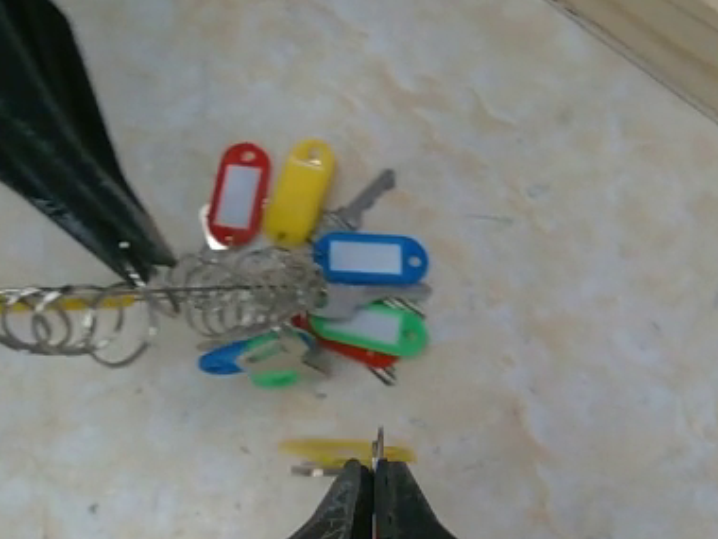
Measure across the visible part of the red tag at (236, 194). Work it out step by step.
Physical size ≈ 2.3 cm
Opposite edges: (214, 189), (263, 200)
Size in the image = √((263 − 214)² + (200 − 189)²) = 50 px
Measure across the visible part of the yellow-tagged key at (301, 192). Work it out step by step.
Physical size ≈ 2.1 cm
Opposite edges: (277, 183), (321, 201)
Size in the image = √((321 − 277)² + (201 − 183)²) = 48 px
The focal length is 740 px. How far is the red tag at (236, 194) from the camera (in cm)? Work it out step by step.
Depth = focal length × physical size / size in the image = 740 × 2.3 / 50 = 34.0 cm
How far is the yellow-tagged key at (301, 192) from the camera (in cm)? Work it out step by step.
Depth = focal length × physical size / size in the image = 740 × 2.1 / 48 = 32.4 cm
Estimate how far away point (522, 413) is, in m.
0.307
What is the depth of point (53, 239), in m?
0.320
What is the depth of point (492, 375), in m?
0.310
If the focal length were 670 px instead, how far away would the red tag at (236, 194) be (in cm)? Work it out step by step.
Depth = focal length × physical size / size in the image = 670 × 2.3 / 50 = 30.8 cm
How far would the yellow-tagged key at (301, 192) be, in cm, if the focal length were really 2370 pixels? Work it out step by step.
Depth = focal length × physical size / size in the image = 2370 × 2.1 / 48 = 103.7 cm
